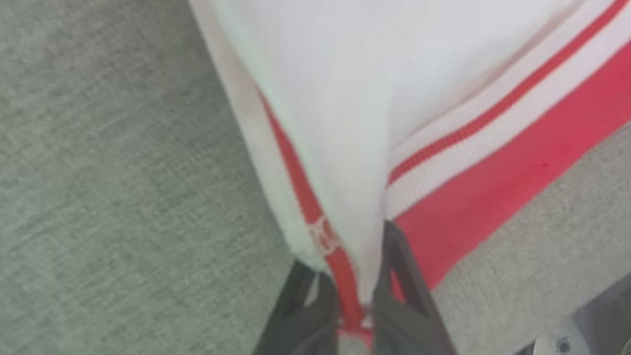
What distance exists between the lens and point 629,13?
109 millimetres

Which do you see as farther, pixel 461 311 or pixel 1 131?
pixel 461 311

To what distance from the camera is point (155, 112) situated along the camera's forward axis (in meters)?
0.107

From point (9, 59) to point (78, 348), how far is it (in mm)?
61

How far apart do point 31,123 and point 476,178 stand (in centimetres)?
9.1

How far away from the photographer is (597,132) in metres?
0.118

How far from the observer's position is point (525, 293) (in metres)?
0.132

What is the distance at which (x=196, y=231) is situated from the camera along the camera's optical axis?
11.4cm

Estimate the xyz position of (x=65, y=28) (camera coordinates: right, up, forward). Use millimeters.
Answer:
(-46, 28, 102)

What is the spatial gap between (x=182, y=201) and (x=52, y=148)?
1.03 inches

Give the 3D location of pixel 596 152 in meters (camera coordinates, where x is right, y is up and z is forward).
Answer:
(0.073, 0.007, 0.127)

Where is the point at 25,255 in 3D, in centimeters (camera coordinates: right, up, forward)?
(-5.8, -1.6, 10.9)

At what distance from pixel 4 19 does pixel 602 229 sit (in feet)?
0.475

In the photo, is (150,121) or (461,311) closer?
(150,121)

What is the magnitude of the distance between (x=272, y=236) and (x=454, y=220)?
0.137 ft

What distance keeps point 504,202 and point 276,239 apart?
2.14 inches

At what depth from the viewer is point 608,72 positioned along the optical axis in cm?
11.2

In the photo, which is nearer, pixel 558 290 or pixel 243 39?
pixel 243 39

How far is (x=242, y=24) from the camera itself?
10.0cm

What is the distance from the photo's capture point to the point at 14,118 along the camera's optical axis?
10.4cm

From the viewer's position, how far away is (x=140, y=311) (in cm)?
11.5
